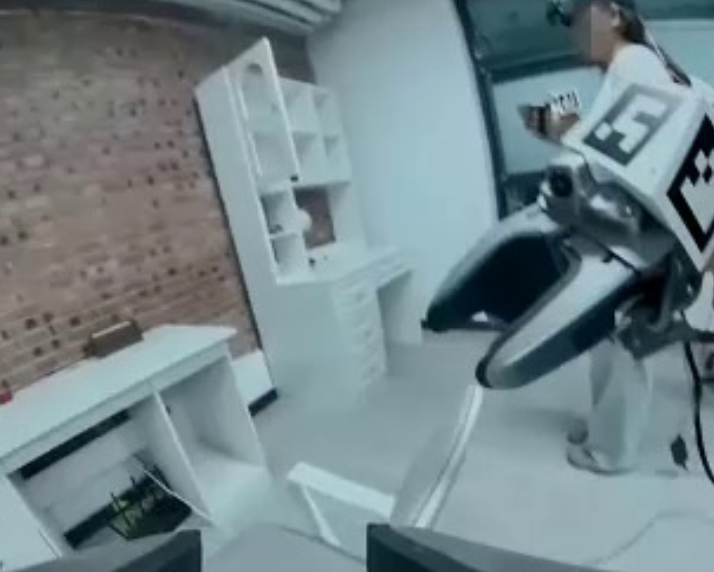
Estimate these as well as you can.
estimated depth of the spot at (140, 263): 5 feet
the spot at (140, 291) distance from lens: 5 feet
the spot at (320, 159) camera depth: 7 feet
Distance (the spot at (578, 341), the spot at (140, 291)): 6 feet
d(the spot at (140, 98), the spot at (320, 159)): 4 feet
the spot at (140, 98) distance to camera: 5 feet
the spot at (154, 91) camera distance: 5 feet
estimated 3D distance, the spot at (154, 91) to the spot at (140, 263): 3 feet
